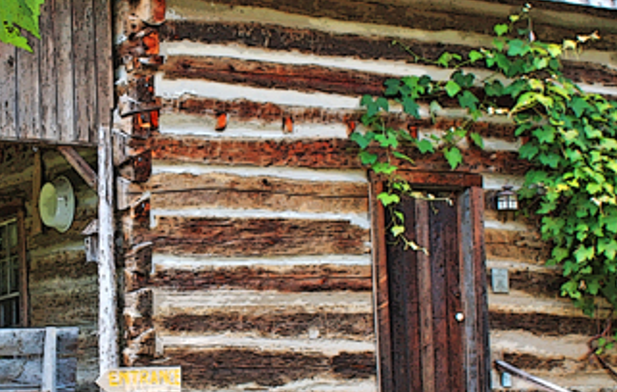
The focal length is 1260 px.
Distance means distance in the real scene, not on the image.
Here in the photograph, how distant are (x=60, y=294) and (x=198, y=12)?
284cm

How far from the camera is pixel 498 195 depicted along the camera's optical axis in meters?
10.5

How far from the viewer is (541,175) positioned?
10.5 m

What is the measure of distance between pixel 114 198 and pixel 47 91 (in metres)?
0.92

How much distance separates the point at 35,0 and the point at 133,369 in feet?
19.5

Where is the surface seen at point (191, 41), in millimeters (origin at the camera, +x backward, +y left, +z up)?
(-9170, 855, 1132)

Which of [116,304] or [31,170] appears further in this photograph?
[31,170]

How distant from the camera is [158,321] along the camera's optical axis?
8767mm

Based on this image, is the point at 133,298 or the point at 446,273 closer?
the point at 133,298

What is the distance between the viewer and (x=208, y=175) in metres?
9.14

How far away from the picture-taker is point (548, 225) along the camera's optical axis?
10.5m

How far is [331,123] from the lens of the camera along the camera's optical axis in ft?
32.0

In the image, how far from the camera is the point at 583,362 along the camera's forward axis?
10810 millimetres

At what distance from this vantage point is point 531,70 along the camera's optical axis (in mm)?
10520

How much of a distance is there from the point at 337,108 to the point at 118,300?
228 cm

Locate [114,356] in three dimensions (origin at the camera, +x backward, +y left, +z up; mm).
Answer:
(-8877, 1375, -1141)

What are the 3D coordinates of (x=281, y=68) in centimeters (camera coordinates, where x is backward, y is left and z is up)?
(-956, 20, 97)

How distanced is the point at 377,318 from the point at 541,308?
5.43ft

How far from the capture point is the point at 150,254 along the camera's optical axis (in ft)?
29.0

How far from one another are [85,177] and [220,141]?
102cm

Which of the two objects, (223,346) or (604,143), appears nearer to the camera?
(223,346)
